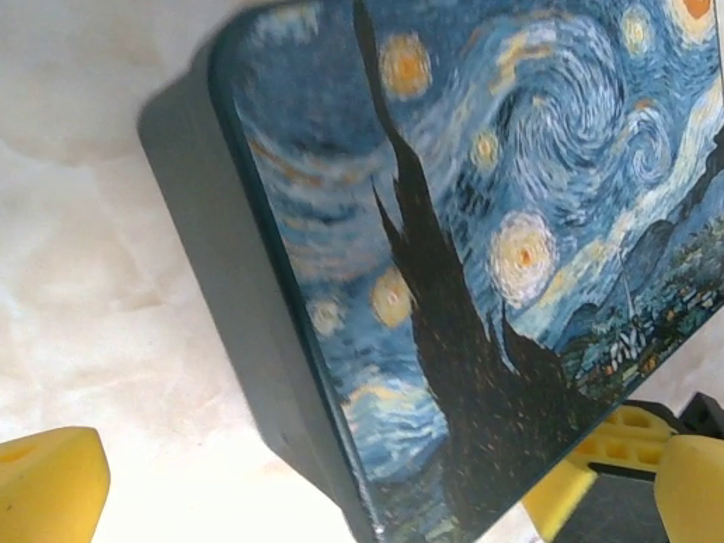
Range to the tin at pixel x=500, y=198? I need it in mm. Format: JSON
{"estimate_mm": 129}

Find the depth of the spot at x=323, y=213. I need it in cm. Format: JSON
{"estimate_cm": 10.4}

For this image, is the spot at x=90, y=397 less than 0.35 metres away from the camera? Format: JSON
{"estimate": true}

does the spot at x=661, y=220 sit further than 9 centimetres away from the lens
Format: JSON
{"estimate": true}

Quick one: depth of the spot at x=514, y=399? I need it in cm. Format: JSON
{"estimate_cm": 13.8}

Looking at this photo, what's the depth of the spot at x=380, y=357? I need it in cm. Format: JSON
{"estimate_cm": 11.5}

